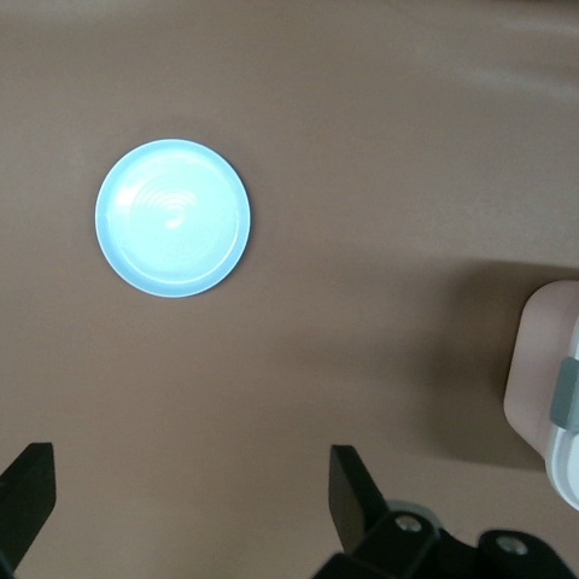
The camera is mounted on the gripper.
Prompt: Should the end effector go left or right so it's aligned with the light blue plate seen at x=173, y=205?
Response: left

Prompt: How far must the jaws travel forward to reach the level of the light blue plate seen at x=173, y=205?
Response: 0.413 meters

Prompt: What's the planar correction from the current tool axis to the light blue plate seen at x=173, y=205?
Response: 0.048 meters to the left, 0.134 meters up

